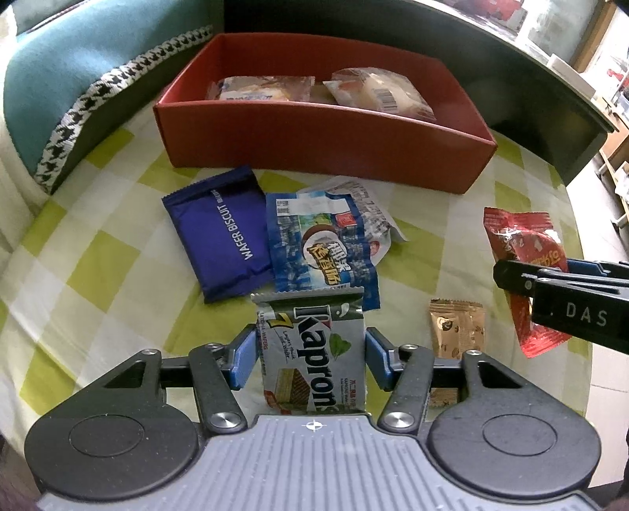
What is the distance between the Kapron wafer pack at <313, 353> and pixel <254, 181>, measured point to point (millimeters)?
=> ~154 mm
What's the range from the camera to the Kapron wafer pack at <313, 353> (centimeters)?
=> ~13.6 cm
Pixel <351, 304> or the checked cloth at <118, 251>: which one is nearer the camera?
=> pixel <351, 304>
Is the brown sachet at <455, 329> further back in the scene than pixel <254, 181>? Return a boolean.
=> false
